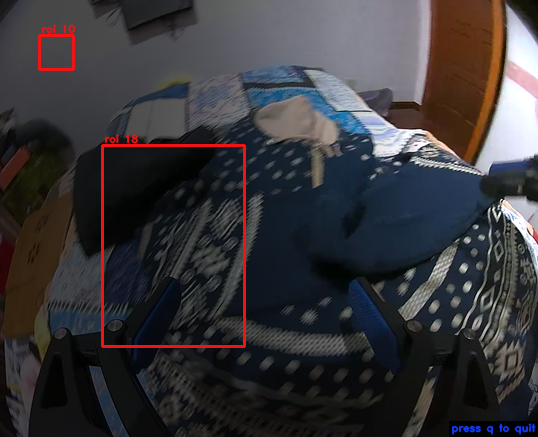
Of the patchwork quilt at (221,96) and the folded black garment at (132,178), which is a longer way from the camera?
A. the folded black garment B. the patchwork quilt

B.

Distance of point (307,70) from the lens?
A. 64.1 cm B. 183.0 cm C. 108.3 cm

A.

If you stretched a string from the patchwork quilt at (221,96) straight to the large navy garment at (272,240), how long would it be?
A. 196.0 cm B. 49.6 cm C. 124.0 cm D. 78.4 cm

B.

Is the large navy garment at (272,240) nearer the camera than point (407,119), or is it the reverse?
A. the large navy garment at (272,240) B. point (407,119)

A.

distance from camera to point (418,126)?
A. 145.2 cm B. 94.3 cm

A.

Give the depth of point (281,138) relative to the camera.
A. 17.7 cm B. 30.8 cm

B.

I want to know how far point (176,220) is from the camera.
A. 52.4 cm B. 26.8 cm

B.

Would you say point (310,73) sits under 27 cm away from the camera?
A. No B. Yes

A.

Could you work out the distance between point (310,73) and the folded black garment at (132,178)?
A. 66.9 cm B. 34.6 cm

A.

